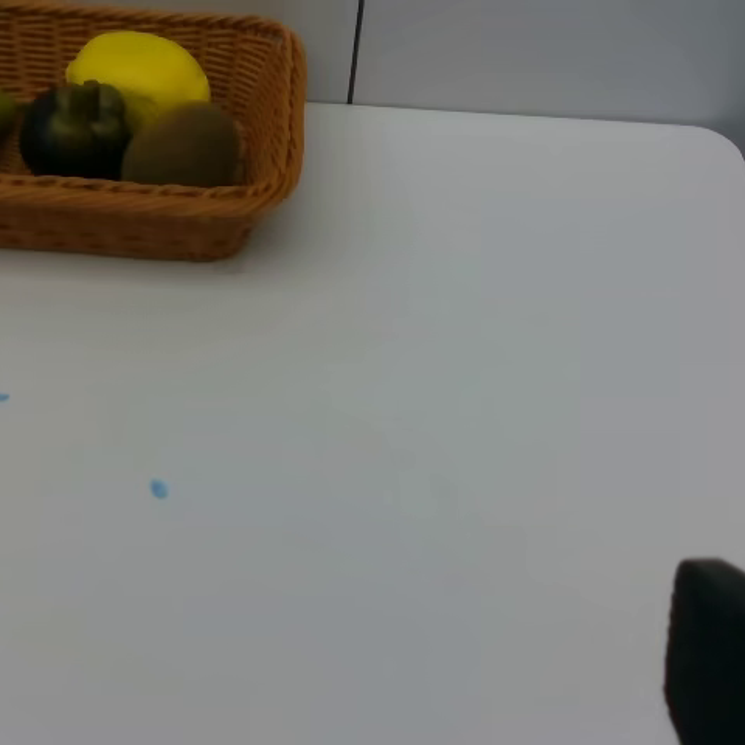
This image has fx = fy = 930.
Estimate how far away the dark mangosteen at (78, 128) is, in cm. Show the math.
True size ≈ 6.4 cm
Endpoints: (23, 125), (131, 132)
Apparent size = sqrt((131 - 23)^2 + (132 - 125)^2) = 108 px
Depth = focal length * true size / apparent size = 930 * 6.4 / 108 = 55.1 cm
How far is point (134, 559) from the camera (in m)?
0.443
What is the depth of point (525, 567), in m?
0.450
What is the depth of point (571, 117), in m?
0.721
